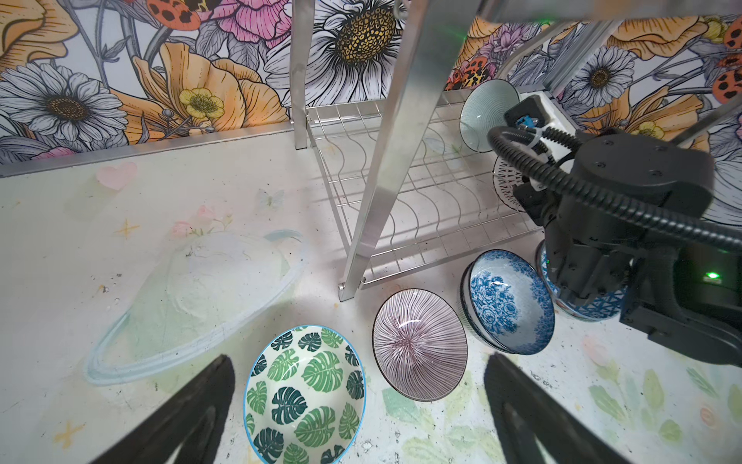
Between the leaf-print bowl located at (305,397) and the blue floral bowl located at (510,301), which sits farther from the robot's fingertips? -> The blue floral bowl
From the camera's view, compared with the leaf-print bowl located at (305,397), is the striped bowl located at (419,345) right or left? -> Right
